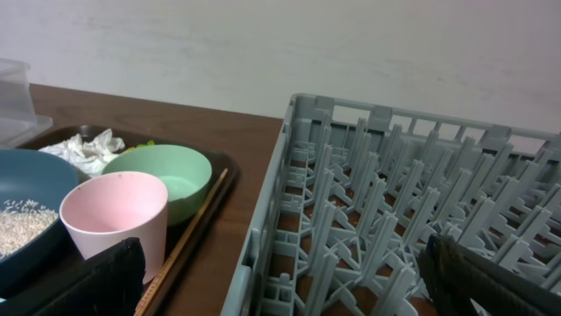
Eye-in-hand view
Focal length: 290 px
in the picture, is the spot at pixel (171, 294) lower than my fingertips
Yes
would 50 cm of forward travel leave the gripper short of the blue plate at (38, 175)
No
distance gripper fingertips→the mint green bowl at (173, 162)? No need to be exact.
30 cm
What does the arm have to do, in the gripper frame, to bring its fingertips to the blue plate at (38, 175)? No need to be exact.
28 cm to the left; 9 cm down; 21 cm forward
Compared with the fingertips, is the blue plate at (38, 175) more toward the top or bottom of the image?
Top
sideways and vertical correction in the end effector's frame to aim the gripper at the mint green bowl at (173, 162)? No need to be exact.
13 cm to the left; 9 cm down
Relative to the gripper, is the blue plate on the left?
Yes
